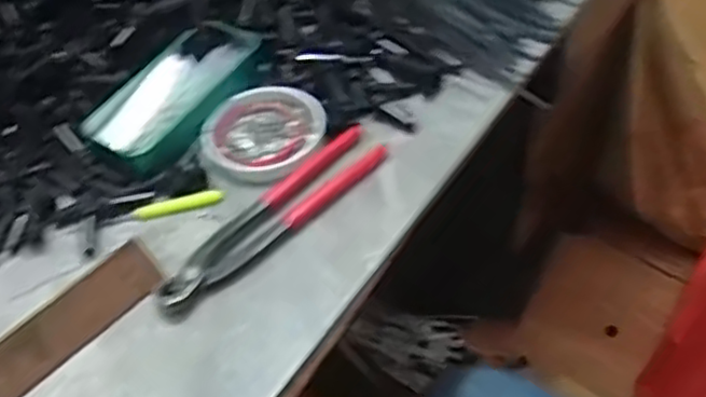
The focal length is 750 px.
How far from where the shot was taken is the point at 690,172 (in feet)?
4.627

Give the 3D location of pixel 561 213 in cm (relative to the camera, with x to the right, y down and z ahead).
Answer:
(39.9, 2.9, 150.1)

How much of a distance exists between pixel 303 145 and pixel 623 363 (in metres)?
1.067

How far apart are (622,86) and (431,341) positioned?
522 millimetres

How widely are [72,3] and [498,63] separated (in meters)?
0.399

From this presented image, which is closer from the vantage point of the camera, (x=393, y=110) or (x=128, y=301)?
(x=128, y=301)

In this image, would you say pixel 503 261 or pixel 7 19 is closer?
pixel 7 19

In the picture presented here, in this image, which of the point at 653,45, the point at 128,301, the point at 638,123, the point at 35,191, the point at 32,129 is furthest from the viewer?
the point at 638,123

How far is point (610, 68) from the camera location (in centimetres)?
118.7

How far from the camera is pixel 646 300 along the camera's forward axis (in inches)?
58.45

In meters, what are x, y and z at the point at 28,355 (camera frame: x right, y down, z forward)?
(-0.210, 0.102, 0.470)

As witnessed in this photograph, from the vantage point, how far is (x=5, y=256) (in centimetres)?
54.1

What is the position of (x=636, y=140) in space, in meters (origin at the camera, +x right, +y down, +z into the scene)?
(0.487, -0.099, 1.357)

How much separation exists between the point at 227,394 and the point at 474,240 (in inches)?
46.14

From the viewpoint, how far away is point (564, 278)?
151.1cm

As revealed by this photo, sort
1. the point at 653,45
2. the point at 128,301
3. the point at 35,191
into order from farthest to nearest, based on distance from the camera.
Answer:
the point at 653,45
the point at 35,191
the point at 128,301

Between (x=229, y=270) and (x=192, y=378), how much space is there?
78 millimetres

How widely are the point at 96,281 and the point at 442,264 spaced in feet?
3.922

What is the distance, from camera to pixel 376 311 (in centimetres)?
137.1

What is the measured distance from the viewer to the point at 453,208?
1.533 meters

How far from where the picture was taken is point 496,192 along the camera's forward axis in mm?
1486

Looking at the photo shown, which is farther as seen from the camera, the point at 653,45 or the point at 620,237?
the point at 620,237

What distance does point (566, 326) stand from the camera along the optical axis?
1471 millimetres
